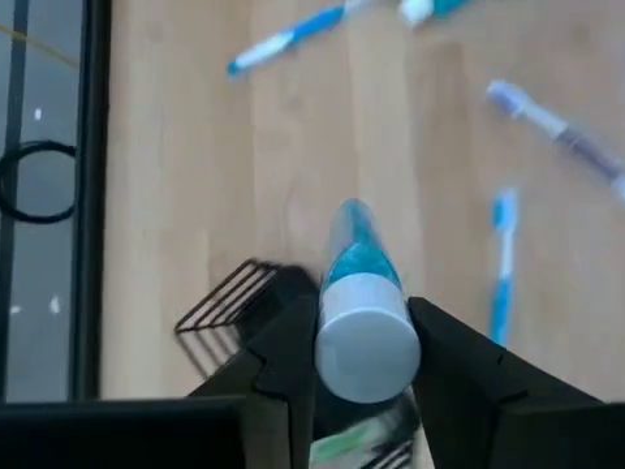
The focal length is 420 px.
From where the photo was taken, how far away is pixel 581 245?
300mm

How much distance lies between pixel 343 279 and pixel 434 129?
0.278 m

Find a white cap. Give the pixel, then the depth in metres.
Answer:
[357, 282], 0.094 metres

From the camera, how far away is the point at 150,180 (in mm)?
407

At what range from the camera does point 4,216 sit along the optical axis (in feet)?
5.155

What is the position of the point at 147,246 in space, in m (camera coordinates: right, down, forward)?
(-0.154, 0.012, 0.397)

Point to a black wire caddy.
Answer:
(225, 293)

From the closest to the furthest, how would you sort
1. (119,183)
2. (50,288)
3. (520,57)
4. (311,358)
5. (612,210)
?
(311,358) → (612,210) → (520,57) → (119,183) → (50,288)

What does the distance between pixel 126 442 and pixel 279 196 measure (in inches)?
13.31

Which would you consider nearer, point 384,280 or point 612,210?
point 384,280

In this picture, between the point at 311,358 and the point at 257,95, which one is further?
the point at 257,95

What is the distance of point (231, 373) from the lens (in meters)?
0.067

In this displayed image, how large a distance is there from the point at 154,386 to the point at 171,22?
0.353 m

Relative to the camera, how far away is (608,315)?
0.289 meters

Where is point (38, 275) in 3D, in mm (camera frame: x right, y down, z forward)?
(-963, 144, 1493)

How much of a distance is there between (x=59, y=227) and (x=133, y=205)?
130.8cm

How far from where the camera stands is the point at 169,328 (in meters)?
0.379

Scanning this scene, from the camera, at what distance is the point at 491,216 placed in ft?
1.048

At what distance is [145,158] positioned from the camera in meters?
0.413
